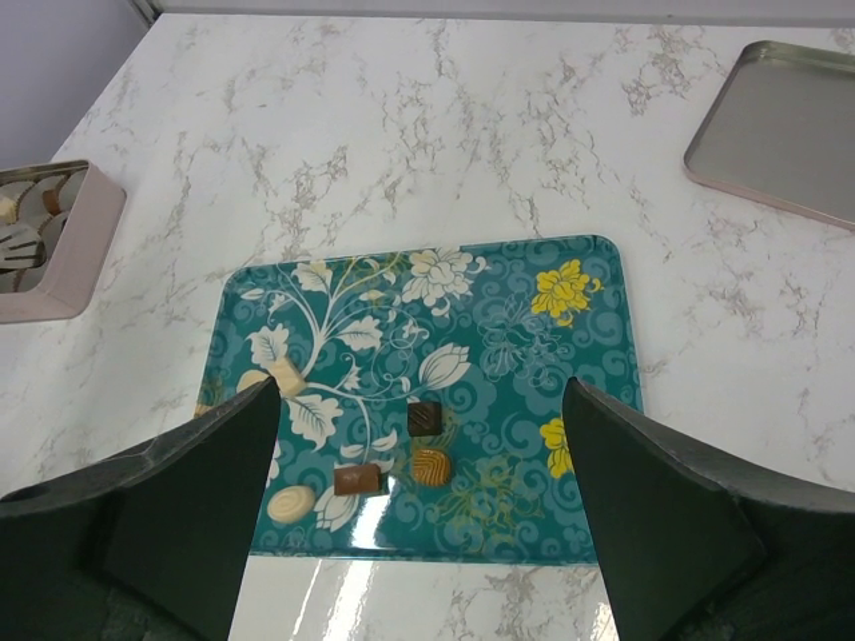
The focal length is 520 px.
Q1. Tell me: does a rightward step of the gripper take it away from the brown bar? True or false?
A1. true

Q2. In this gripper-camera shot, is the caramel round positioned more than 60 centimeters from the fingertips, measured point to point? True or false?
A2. false

